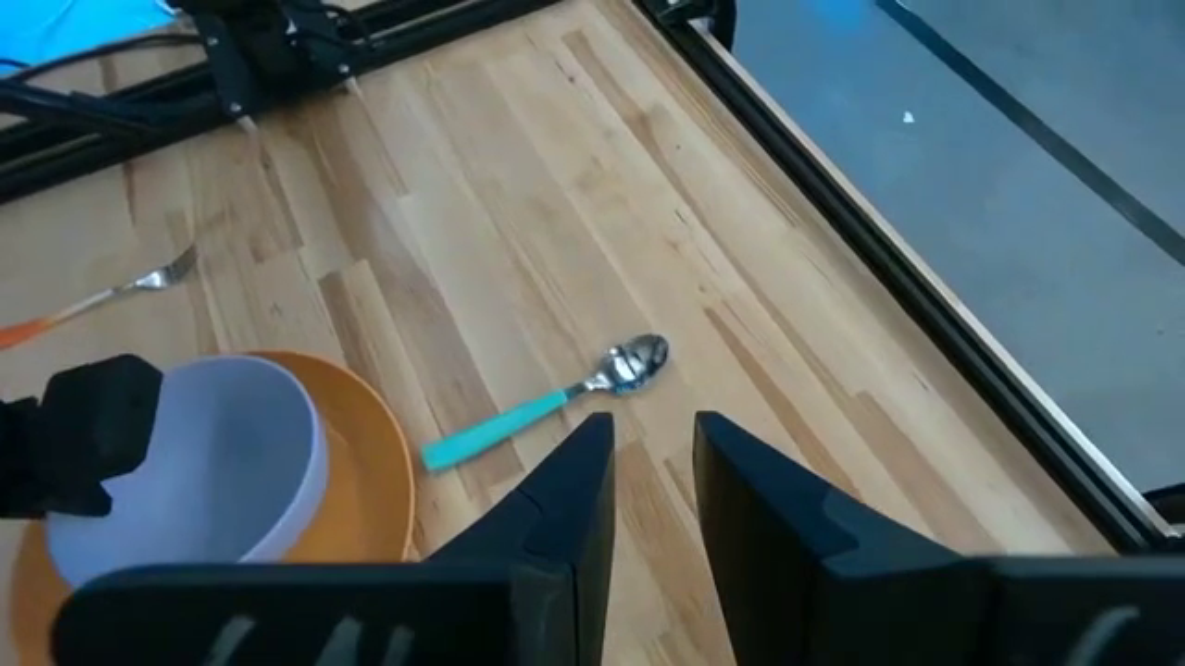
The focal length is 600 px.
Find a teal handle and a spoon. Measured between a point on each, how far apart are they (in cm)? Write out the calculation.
Teal handle: at (458, 446), depth: about 42.6 cm
Spoon: at (632, 361), depth: about 45.9 cm
Difference across the image: about 13.8 cm
Depth difference = 45.9 - 42.6 = 3.3 cm
Distance = sqrt(difference across the image^2 + depth difference^2) = sqrt(13.8^2 + 3.3^2) = 14.2 cm
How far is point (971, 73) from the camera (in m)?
1.986
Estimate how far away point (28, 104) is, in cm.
50.0
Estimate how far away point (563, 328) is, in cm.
47.9
